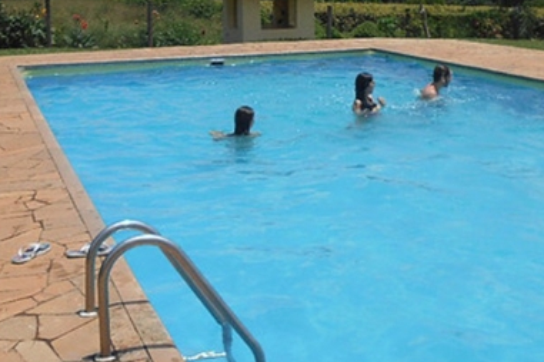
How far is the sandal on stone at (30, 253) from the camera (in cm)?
504.5
